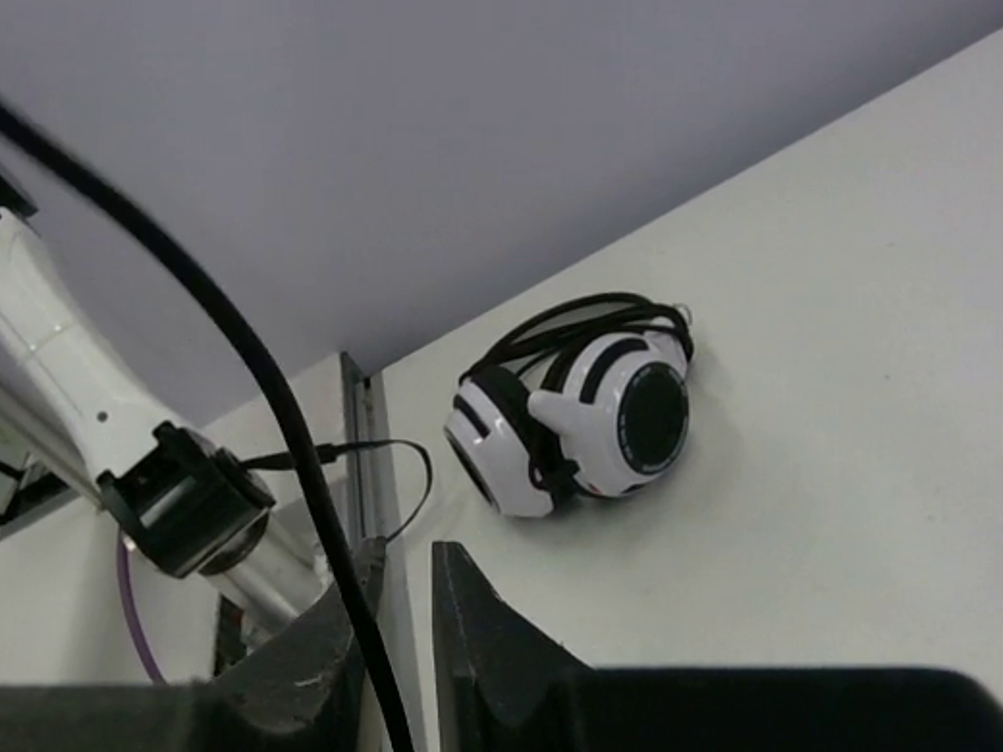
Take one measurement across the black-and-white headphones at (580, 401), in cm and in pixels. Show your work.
Physical size ≈ 14.6 cm
Edges: (446, 436), (685, 375)
Size in pixels = √((685 - 446)² + (436 - 375)²) = 247 px
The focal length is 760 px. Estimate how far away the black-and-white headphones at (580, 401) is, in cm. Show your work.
Distance = focal length × physical size / size in pixels = 760 × 14.6 / 247 = 44.9 cm
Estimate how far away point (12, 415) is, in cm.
74.9
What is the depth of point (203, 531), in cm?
44.4
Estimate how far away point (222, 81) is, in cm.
61.0
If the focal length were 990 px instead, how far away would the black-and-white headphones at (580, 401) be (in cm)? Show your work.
Distance = focal length × physical size / size in pixels = 990 × 14.6 / 247 = 58.5 cm
